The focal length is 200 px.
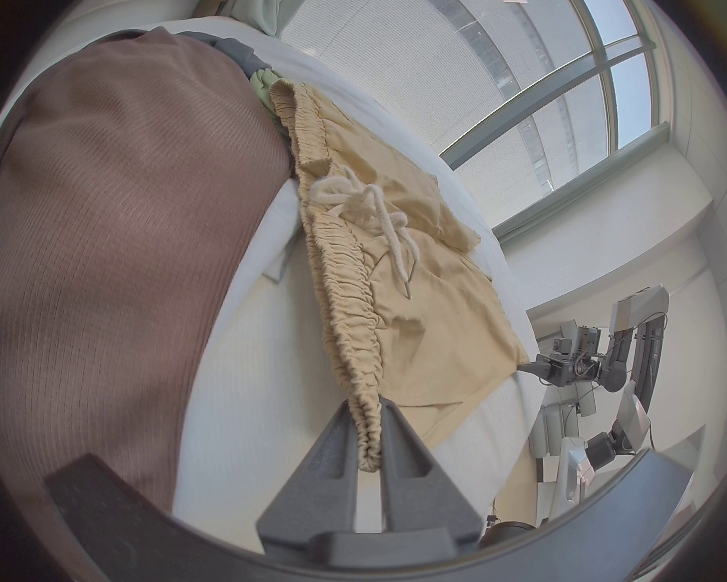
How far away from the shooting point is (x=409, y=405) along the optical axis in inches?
5.33

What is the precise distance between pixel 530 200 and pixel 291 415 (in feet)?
7.894

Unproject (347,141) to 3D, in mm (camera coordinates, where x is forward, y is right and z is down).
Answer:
(159, -14, -135)

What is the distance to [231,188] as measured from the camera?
90 mm

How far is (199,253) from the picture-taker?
7.2 centimetres

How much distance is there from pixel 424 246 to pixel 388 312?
14.7 centimetres

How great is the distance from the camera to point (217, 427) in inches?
2.58

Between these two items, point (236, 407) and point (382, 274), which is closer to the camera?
point (236, 407)

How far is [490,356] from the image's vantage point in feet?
0.861

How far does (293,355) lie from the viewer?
106mm

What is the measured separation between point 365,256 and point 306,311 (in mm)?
50

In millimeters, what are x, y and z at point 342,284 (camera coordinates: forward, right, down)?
(96, -10, -3)

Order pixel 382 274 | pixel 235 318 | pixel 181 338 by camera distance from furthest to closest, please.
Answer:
1. pixel 382 274
2. pixel 235 318
3. pixel 181 338

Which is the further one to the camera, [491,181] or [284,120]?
[491,181]

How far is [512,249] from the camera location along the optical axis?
1.768 metres

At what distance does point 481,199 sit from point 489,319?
173.5cm

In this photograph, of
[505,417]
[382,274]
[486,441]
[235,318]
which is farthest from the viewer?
[505,417]

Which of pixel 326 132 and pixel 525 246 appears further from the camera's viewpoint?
pixel 525 246

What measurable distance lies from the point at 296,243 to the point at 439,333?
15.4 centimetres

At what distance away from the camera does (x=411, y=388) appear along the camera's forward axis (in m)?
0.143

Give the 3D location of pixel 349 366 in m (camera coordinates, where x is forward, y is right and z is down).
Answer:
(0.077, -0.005, 0.030)

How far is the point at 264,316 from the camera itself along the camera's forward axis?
104 millimetres

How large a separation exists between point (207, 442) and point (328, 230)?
4.78 inches
